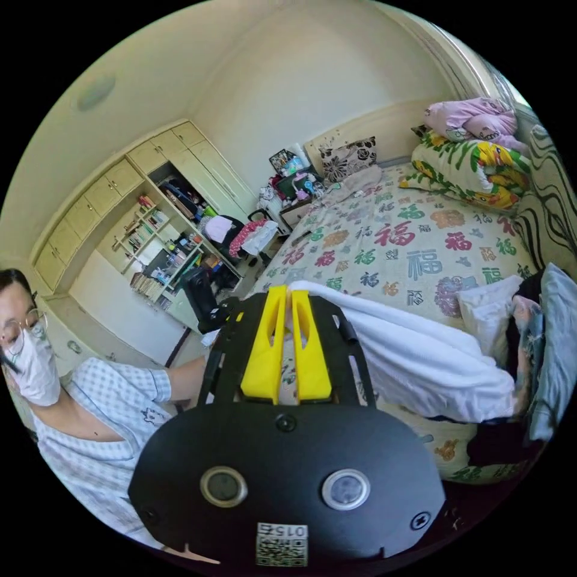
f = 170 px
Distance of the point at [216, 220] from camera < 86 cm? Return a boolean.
false
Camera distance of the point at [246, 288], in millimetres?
about 2489 mm
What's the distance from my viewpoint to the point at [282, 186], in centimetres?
about 205.8 cm
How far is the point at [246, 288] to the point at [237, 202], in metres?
about 1.576 m
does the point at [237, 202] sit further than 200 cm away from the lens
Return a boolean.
true
